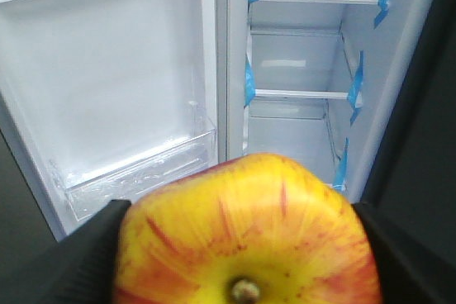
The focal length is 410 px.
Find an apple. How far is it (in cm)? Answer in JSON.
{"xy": [244, 249], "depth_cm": 8.9}
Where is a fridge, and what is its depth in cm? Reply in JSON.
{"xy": [143, 65], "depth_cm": 65.9}
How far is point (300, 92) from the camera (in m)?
1.04
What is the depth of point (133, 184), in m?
0.71
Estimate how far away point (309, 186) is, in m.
0.10
